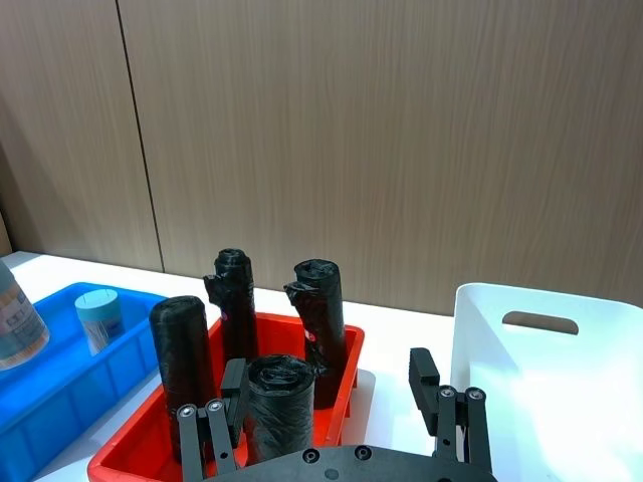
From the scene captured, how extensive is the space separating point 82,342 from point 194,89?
404 millimetres

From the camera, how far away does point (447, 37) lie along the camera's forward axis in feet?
1.58

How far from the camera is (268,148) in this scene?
60.5 cm

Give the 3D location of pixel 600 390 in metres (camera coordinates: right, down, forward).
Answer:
(0.314, 0.167, 0.439)

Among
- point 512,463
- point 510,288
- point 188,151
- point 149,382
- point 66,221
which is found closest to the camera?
point 512,463

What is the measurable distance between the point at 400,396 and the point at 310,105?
15.82 inches

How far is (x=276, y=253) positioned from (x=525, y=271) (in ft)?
1.25

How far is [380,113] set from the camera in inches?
21.18

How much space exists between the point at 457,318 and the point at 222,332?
0.878 feet

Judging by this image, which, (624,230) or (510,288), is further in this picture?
(624,230)

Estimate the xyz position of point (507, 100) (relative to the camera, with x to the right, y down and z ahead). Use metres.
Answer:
(0.233, -0.174, 0.487)

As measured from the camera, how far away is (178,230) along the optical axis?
714 mm

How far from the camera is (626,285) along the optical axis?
0.52 meters

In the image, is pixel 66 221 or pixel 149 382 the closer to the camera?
pixel 149 382

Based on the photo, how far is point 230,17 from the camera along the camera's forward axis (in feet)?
1.81

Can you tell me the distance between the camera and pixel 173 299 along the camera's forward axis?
0.33m

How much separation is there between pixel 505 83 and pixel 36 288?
817mm

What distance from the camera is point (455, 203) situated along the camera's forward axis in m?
0.55

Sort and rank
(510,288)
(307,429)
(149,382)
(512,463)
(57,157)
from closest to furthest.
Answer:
(307,429) → (512,463) → (510,288) → (149,382) → (57,157)

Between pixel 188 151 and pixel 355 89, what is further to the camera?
pixel 188 151

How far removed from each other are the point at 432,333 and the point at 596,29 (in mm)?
420

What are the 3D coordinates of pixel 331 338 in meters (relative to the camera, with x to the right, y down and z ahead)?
(0.012, 0.100, 0.407)

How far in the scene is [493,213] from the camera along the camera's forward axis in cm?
53.9
